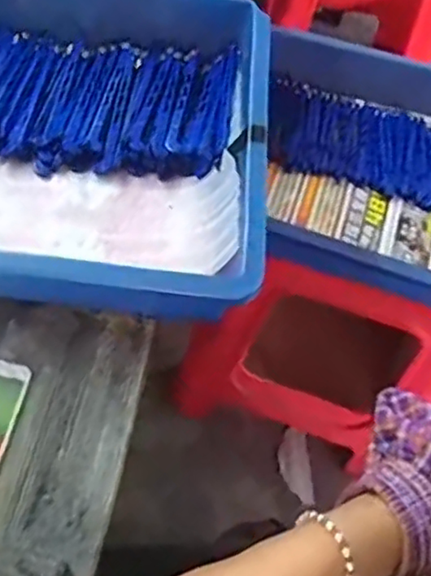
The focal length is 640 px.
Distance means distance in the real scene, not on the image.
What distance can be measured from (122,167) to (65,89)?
0.294ft

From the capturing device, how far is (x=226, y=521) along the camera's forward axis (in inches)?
40.59

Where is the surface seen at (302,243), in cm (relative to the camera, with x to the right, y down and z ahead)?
(8.2, -4.4, 61.6)

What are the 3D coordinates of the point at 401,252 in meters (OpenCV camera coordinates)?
(0.195, -0.040, 0.695)

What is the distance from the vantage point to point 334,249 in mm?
610

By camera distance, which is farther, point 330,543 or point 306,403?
point 306,403

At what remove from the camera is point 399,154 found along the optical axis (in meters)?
0.74

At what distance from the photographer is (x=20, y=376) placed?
423 millimetres

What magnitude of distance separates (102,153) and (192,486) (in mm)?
690

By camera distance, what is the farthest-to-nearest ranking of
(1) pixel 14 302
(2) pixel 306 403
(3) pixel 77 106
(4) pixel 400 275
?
(2) pixel 306 403
(4) pixel 400 275
(3) pixel 77 106
(1) pixel 14 302

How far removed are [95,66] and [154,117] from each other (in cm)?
8.1

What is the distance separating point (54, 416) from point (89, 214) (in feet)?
0.51

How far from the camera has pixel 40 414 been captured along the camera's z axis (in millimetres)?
417

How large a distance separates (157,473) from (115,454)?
65.3 centimetres

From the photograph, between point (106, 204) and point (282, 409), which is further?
point (282, 409)

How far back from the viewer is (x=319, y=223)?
0.71 metres

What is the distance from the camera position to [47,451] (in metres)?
0.41

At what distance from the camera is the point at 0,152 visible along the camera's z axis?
0.48 meters

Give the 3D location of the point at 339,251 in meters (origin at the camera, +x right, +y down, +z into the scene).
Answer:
(0.115, -0.036, 0.610)

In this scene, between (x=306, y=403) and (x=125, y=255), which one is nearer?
(x=125, y=255)

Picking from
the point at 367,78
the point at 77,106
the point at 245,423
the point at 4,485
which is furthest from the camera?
the point at 245,423

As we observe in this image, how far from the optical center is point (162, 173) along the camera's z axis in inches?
19.85

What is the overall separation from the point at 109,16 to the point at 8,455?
1.196 feet
